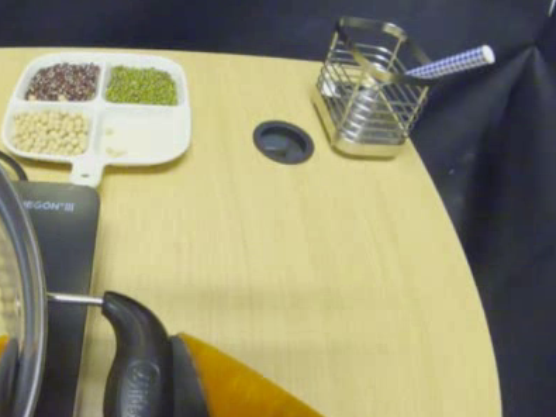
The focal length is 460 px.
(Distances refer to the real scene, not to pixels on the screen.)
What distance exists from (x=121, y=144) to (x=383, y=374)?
0.904 feet

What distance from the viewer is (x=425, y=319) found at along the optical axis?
31.6 centimetres

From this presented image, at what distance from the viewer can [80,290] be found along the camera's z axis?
21.8 cm

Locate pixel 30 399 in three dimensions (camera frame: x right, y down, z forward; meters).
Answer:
(-0.064, 0.064, 0.106)

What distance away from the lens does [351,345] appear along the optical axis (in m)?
0.29

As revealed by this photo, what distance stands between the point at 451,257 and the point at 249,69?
291 mm

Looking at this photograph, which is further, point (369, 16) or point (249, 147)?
point (369, 16)

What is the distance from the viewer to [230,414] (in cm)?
10.3

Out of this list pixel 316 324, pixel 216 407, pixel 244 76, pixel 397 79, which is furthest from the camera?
pixel 244 76

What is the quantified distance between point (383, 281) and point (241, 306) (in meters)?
0.11

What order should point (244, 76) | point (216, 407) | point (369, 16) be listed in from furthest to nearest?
1. point (369, 16)
2. point (244, 76)
3. point (216, 407)

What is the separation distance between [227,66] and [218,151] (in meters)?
0.14

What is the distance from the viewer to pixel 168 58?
45.2cm

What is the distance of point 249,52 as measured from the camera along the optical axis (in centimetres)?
59.6

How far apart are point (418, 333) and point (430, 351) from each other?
0.059 feet

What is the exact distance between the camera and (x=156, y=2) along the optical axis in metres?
0.49

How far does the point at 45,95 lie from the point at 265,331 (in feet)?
0.99

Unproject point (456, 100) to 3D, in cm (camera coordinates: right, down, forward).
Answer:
(32.3, -18.8, 72.3)

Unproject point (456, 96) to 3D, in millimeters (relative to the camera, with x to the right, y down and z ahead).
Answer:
(321, -194, 716)

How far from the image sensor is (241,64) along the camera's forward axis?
1.547ft

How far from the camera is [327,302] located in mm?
305

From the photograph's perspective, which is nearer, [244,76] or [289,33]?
[244,76]

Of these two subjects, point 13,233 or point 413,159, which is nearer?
point 13,233
